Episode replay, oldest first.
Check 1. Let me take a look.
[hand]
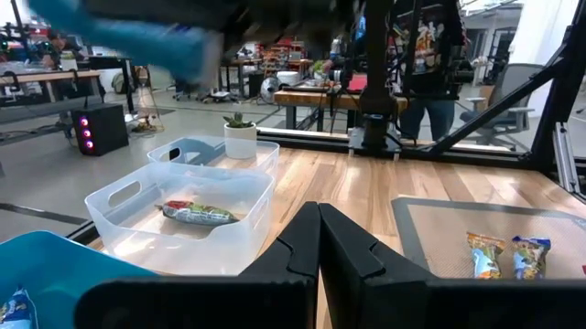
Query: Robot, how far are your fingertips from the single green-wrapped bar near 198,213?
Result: Close to 35.5 centimeters.
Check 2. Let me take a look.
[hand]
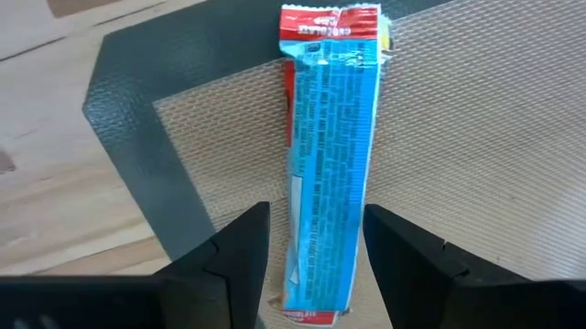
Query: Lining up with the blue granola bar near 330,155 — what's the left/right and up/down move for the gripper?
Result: Approximately 0.2 centimeters right and 2.2 centimeters up.
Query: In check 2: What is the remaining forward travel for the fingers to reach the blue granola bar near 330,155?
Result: About 0.6 centimeters.
